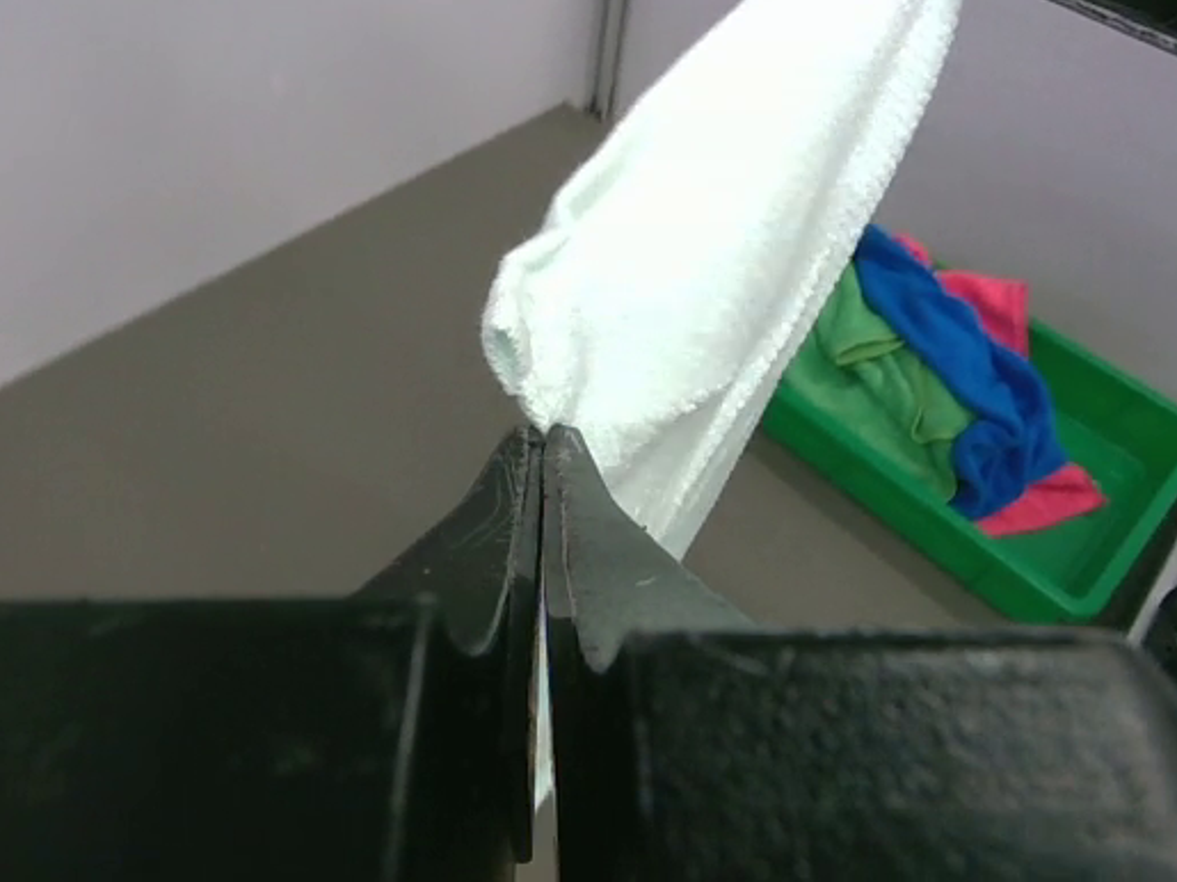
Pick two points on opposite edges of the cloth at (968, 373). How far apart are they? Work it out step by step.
Actual size ≈ 20.2 cm
Endpoints: (923, 266), (1020, 495)
Size in pixels = sqrt((1020 - 923)^2 + (495 - 266)^2) = 249 px
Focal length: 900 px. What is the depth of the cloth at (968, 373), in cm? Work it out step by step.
Distance from the camera = focal length * actual size / size in pixels = 900 * 20.2 / 249 = 73.0 cm
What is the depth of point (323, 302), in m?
0.81
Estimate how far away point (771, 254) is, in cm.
20.1
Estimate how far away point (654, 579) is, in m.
0.09
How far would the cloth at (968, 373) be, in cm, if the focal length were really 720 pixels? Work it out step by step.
Distance from the camera = focal length * actual size / size in pixels = 720 * 20.2 / 249 = 58.4 cm
